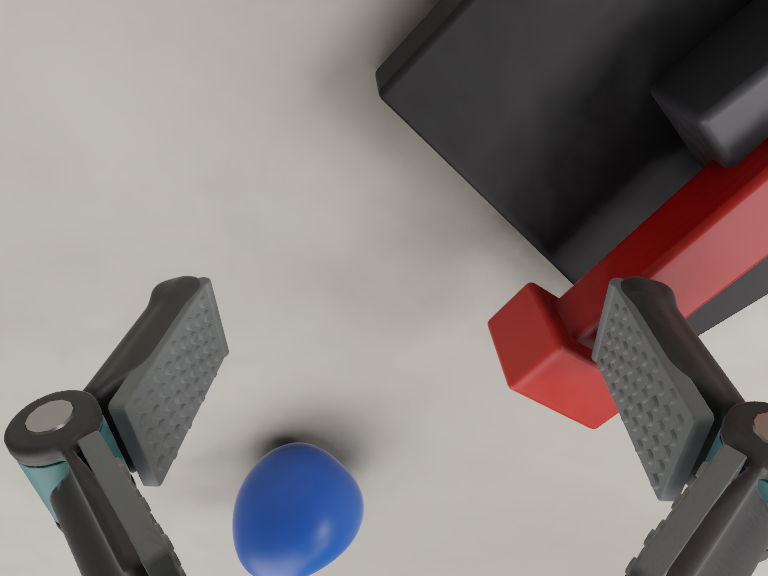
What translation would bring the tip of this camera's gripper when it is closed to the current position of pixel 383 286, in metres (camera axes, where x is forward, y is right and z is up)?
(0.055, -0.006, 0.007)

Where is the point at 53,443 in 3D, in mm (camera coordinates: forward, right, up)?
(88, -55, -26)

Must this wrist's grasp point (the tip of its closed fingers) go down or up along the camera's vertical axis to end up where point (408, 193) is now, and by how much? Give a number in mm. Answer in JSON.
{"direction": "up", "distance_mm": 37}

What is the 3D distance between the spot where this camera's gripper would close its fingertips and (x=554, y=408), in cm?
5.1

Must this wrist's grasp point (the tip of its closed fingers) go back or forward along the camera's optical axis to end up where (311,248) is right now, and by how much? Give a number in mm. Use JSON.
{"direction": "forward", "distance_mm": 43}

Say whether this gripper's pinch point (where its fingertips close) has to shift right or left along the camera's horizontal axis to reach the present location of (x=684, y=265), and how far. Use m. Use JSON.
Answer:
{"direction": "right", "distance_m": 0.066}

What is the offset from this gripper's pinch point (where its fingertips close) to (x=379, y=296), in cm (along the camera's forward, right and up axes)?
(5.8, -0.7, 0.4)

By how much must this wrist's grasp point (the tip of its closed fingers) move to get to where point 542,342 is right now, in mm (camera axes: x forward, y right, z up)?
(1, 36, -7)

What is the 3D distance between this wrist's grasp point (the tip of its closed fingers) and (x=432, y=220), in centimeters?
5.1

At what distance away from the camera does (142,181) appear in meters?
0.161

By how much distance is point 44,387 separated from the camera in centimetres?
21.0

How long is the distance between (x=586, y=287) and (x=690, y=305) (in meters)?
0.025

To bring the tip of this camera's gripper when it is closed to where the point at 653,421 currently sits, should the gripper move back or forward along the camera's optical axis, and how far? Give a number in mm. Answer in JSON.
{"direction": "back", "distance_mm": 32}

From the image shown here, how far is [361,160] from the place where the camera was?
0.530ft

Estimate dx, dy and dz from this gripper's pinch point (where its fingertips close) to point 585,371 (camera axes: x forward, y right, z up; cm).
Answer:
(0.2, 4.7, -1.5)

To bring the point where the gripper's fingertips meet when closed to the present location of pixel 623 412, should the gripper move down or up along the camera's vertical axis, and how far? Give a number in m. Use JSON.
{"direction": "down", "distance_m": 0.021}

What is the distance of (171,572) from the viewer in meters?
0.075

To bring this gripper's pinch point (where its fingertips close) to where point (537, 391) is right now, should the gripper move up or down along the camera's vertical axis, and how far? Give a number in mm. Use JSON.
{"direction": "down", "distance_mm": 21}

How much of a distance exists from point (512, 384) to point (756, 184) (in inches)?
2.83
